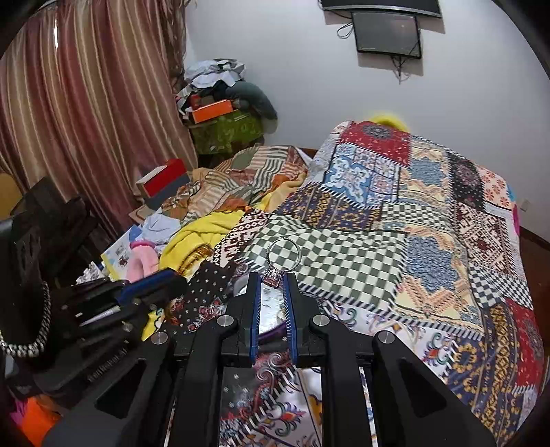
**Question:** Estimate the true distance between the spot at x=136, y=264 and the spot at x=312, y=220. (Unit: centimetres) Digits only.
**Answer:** 55.0

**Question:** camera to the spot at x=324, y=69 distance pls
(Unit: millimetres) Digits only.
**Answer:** 1091

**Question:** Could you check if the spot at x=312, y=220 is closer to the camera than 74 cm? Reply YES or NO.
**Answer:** YES.

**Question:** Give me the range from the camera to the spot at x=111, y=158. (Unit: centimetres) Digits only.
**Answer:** 119.5

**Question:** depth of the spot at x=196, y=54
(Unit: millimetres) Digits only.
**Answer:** 1443

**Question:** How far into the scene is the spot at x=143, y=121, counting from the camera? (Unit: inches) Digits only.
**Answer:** 52.0

